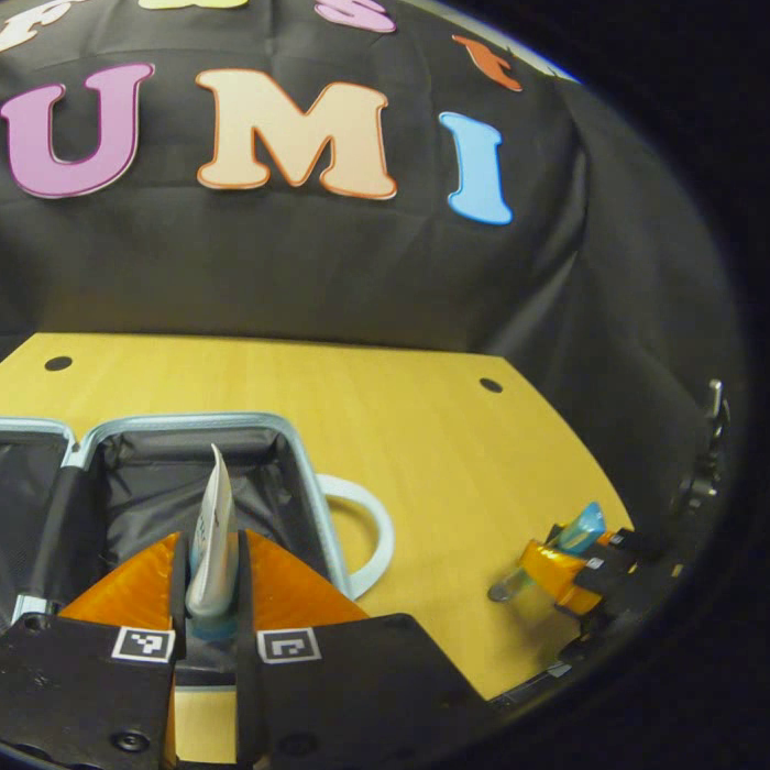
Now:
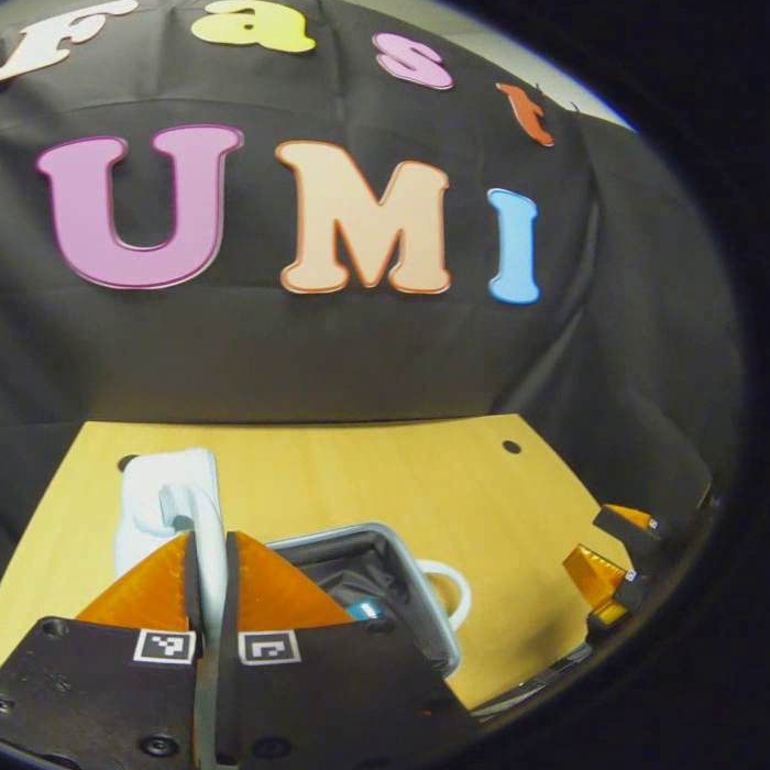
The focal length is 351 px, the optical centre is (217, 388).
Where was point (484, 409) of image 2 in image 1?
[461, 346]
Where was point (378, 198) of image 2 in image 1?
[303, 110]
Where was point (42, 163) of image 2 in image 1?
[3, 110]
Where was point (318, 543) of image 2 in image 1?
[186, 428]
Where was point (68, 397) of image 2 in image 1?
[20, 309]
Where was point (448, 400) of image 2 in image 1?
[414, 328]
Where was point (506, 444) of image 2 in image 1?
[484, 382]
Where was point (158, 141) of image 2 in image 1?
[89, 80]
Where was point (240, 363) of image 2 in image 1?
[166, 267]
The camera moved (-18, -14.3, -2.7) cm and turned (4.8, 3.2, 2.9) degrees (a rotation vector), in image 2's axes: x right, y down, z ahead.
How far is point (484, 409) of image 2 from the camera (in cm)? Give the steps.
In image 1: (461, 346)
Lens distortion: too large to triangulate
Depth ≈ 74.5 cm
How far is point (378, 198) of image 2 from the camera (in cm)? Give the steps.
In image 1: (303, 110)
Lens distortion: too large to triangulate
Depth ≈ 46.8 cm
